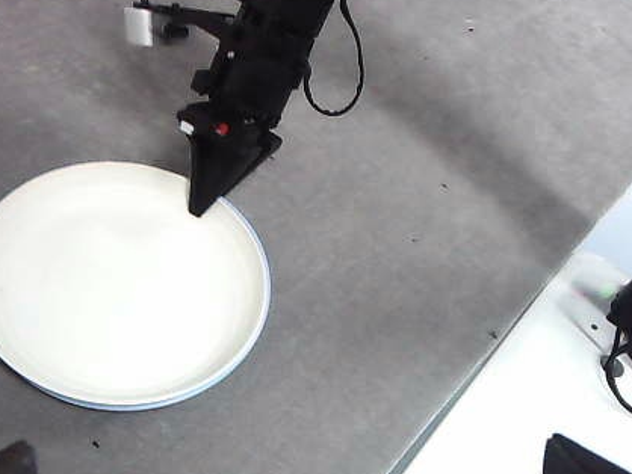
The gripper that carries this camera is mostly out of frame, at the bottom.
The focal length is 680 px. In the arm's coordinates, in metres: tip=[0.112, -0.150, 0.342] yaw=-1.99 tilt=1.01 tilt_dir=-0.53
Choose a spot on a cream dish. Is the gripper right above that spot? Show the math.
Cream dish: pixel (108, 284)
Going straight down, the gripper lands: below the picture
Error right in the picture ≈ -0.088 m
Error up in the picture ≈ 0.264 m
Picture right, in the arm's axes = (cos(yaw), sin(yaw)) = (cos(-1.99), sin(-1.99)) = (-0.407, -0.913)
Picture up, in the arm's axes = (-sin(yaw), cos(yaw)) = (0.913, -0.407)
Move = error right × picture right + error up × picture up = -0.088 × (-0.407, -0.913) + 0.264 × (0.913, -0.407) = (0.277, -0.027) m
Target = tip + move = (0.112, -0.150) + (0.277, -0.027) = (0.389, -0.177) m
Distance to move = √(0.277² + (-0.027)²) = 0.278 m
Lined up (within 0.02 m)? 0.278 ≥ 0.02, so no
